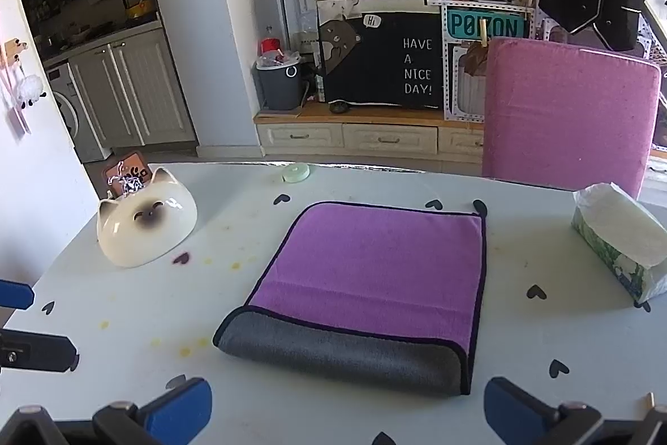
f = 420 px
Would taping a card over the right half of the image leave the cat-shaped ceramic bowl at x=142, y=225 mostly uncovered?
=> yes
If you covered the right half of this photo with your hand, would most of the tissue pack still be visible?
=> no
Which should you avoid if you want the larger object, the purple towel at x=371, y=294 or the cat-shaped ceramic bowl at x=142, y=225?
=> the cat-shaped ceramic bowl
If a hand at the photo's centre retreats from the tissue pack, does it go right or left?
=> left
